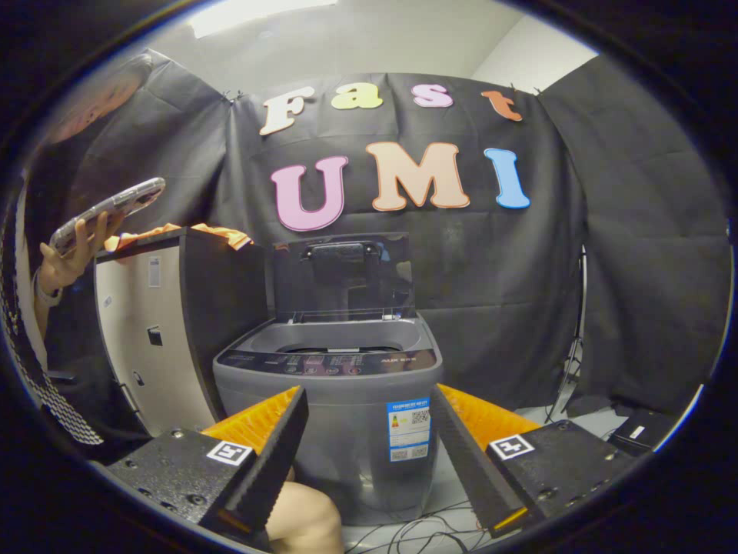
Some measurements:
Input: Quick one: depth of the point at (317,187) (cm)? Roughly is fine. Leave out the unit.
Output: 80
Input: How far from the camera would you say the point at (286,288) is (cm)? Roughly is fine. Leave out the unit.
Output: 59
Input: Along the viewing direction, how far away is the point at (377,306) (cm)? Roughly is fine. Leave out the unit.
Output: 57
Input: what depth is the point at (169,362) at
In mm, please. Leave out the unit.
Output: 328
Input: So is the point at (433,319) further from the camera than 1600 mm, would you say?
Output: No.
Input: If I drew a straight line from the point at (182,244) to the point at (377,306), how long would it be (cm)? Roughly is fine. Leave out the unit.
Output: 43
